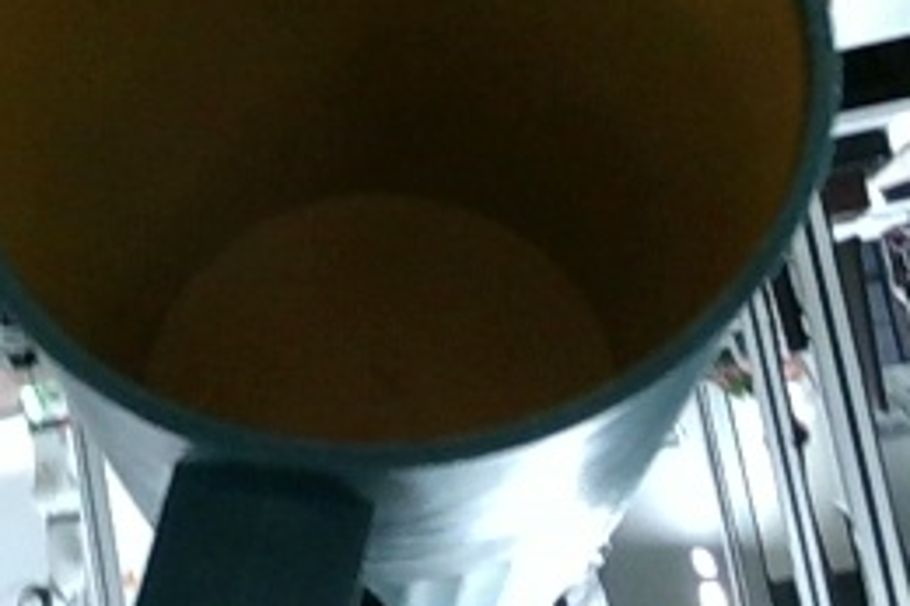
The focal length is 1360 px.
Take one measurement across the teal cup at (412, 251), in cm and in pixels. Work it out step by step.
Actual span ~ 7.1 cm
Endpoints: (46, 356), (827, 134)
Span in the image = sqrt((827 - 46)**2 + (356 - 134)**2) = 812 px
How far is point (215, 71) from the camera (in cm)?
17.5
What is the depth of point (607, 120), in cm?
17.2
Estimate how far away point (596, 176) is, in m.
0.182
